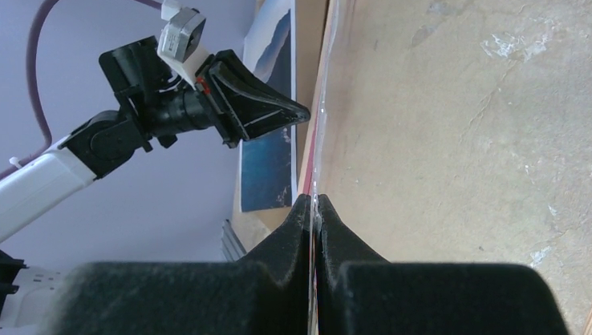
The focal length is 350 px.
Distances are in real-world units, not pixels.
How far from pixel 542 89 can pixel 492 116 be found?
3.4cm

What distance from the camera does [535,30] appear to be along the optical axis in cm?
19.4

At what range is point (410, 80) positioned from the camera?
11.44 inches

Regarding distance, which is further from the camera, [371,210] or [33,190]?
[33,190]

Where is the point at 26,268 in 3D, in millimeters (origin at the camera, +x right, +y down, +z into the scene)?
(-358, 135, 482)

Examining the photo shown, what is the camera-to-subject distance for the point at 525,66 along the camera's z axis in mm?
198

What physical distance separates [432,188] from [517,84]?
0.310ft

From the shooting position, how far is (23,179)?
40.2 centimetres

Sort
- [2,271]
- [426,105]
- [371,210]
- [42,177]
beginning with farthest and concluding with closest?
1. [2,271]
2. [42,177]
3. [371,210]
4. [426,105]

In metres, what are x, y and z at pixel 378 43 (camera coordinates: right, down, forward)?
(0.080, -0.121, 0.334)

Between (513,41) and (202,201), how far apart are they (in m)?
0.749

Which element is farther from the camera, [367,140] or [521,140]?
[367,140]

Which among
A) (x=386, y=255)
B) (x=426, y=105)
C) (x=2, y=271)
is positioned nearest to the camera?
(x=426, y=105)

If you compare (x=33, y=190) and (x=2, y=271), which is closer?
(x=33, y=190)

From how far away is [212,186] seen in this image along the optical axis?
846mm

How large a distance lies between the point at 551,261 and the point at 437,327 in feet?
0.656

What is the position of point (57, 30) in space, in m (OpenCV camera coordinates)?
(-0.448, -0.258, 0.675)

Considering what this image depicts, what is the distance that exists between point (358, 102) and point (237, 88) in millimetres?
134

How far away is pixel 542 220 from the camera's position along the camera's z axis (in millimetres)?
185

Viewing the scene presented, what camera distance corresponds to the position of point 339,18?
0.404m

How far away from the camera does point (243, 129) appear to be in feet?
1.384

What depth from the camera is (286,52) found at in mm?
546
